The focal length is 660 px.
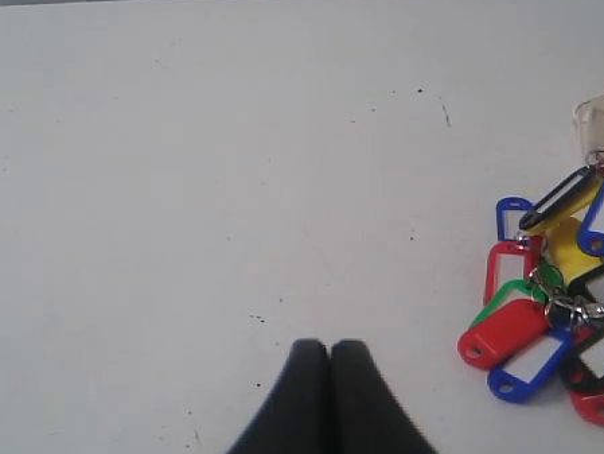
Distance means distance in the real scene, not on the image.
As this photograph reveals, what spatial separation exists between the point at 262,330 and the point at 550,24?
44.1 cm

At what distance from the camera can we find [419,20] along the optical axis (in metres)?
0.63

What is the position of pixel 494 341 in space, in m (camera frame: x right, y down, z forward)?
(0.089, 0.053, 0.305)

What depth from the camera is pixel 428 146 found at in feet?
1.50

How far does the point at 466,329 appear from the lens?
1.063ft

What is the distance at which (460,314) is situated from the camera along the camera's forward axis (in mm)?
332

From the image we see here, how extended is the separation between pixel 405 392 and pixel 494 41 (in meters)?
0.39

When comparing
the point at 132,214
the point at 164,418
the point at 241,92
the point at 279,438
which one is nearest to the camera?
the point at 279,438

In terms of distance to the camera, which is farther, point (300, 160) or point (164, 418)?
point (300, 160)

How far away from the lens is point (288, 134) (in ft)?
1.59

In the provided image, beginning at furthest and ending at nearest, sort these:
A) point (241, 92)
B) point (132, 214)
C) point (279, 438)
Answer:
point (241, 92)
point (132, 214)
point (279, 438)

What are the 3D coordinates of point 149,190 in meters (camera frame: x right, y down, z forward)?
(-0.101, -0.024, 0.442)

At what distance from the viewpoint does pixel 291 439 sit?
0.274 feet

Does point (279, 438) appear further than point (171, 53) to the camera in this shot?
No

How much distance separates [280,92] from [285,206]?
0.520ft

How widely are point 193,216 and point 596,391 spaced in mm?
247

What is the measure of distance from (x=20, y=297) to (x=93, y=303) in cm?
4.3

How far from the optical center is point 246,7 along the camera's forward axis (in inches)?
27.36

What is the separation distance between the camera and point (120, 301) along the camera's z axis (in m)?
0.36

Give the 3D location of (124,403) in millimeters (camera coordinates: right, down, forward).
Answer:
(-80, 80, 306)

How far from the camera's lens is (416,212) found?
40.0 centimetres

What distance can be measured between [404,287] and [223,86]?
28.1cm

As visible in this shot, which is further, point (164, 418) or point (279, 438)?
point (164, 418)
